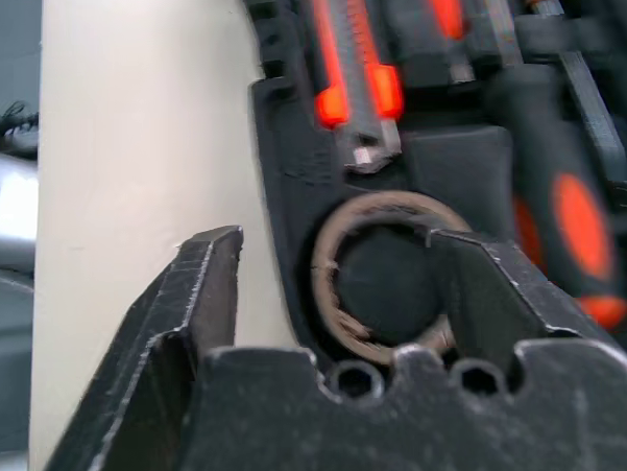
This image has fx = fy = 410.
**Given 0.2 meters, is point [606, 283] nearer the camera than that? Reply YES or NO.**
YES

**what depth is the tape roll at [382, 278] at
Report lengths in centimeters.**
Estimated at 12 centimeters.

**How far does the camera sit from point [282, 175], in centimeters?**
Somewhere near 12 centimeters.

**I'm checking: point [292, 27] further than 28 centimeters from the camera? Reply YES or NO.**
NO

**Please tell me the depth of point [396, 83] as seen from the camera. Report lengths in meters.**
It's 0.14 meters away.

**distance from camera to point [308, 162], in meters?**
Looks like 0.13 meters.

